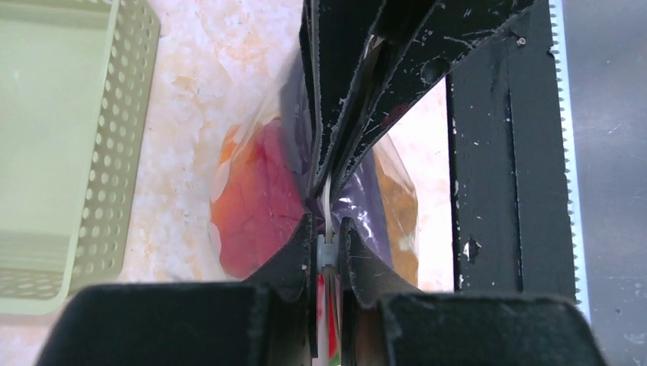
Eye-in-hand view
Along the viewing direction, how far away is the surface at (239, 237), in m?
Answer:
0.174
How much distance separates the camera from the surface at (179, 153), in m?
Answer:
0.332
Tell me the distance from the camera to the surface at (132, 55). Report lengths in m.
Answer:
0.296
